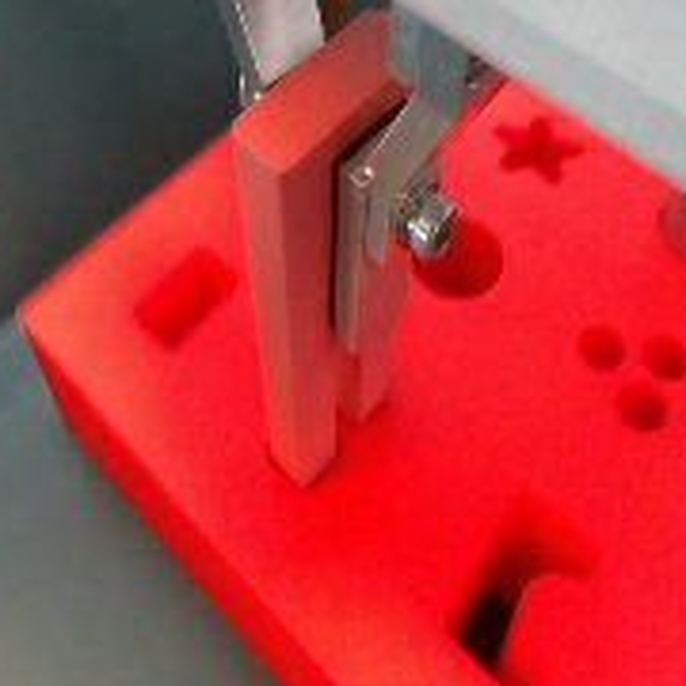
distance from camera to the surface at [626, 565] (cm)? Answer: The camera is separated from the surface at [626, 565] by 16.1 cm.
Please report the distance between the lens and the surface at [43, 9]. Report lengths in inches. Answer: The z-distance from the camera to the surface at [43, 9] is 10.3 in.
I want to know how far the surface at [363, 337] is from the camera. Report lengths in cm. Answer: The camera is separated from the surface at [363, 337] by 14.8 cm.
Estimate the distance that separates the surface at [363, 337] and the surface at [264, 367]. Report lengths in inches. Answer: The estimated distance from the surface at [264, 367] to the surface at [363, 337] is 1.1 in.
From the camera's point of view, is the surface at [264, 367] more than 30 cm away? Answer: no
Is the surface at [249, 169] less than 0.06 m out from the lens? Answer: no
